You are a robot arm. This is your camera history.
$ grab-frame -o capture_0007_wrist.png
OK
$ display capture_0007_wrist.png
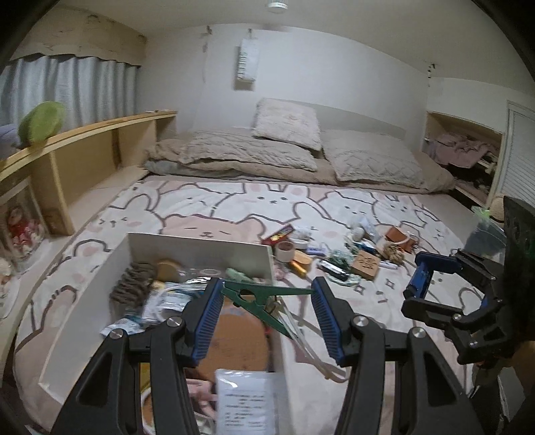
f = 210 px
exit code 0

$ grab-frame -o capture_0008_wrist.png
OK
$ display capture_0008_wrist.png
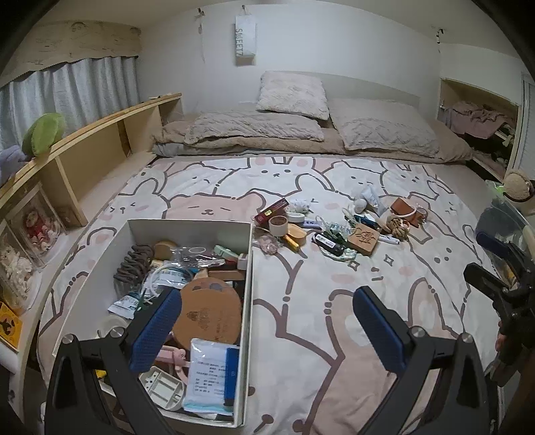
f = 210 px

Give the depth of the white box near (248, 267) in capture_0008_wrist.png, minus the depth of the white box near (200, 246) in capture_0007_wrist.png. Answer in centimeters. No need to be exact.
-6 cm
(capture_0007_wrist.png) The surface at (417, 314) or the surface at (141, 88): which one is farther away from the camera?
The surface at (141, 88)
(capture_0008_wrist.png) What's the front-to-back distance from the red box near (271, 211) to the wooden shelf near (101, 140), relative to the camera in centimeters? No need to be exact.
23 cm
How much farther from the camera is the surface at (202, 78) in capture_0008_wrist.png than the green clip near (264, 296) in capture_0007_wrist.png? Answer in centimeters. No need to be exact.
90 cm
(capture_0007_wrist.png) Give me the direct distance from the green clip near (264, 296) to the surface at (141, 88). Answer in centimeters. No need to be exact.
157 cm
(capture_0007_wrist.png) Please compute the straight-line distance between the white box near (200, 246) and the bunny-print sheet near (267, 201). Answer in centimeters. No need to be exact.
45 cm
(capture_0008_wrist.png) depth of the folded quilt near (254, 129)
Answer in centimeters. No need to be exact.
87 cm
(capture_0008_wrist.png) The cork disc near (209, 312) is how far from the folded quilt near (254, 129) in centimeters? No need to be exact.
84 cm
